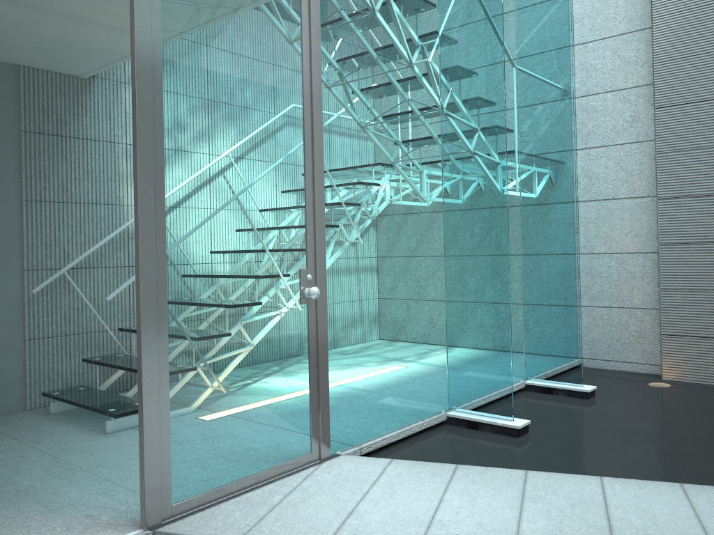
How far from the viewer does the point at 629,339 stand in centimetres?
454

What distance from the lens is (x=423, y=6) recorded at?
325cm

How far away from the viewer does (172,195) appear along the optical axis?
6.81 feet

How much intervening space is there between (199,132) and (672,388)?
3.42 m

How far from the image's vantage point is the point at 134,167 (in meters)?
1.98

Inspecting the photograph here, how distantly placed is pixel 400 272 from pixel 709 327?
2.35 m

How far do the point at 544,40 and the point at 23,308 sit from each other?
3566 millimetres

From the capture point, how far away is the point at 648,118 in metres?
4.44

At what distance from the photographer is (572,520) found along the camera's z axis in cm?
196

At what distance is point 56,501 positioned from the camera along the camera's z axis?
2.22 metres

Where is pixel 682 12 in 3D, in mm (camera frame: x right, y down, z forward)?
(2171, -1558, 4124)

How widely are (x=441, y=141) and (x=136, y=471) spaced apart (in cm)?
217

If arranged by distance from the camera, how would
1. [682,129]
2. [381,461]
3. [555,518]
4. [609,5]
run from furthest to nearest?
[609,5] > [682,129] > [381,461] > [555,518]

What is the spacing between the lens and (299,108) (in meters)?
2.54

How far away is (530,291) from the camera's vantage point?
402cm

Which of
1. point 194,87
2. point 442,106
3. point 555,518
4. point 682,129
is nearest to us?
point 555,518

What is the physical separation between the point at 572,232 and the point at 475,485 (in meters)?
2.05

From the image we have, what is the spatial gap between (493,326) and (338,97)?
1.39 metres

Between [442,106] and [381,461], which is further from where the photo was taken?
[442,106]

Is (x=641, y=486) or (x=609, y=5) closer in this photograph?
(x=641, y=486)

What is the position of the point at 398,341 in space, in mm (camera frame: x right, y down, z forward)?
(202, 467, 3014)

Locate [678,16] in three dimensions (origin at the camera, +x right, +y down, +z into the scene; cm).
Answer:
(215, -154, 414)

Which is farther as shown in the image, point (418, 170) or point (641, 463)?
point (418, 170)
